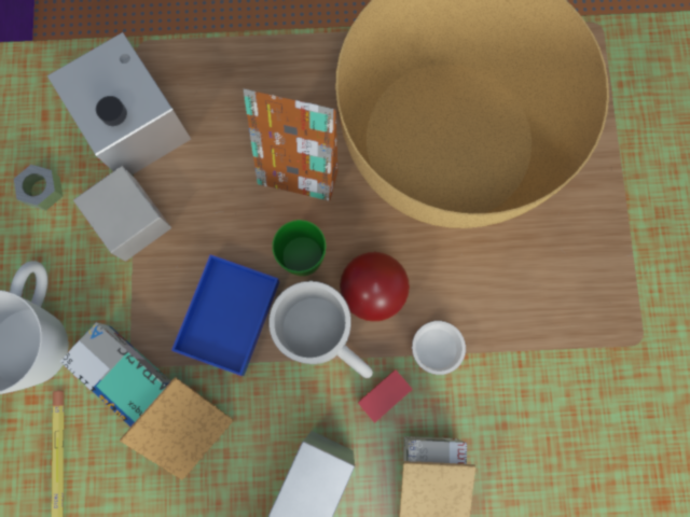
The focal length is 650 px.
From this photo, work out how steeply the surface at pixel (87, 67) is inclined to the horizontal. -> roughly 0 degrees
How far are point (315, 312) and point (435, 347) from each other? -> roughly 4.8 in
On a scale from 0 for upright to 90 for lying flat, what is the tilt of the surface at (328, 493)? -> roughly 90 degrees
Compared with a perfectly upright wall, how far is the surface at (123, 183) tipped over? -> roughly 90 degrees
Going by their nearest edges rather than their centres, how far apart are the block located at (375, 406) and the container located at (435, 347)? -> roughly 0.8 in
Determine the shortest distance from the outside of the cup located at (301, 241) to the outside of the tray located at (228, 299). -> roughly 0.4 in
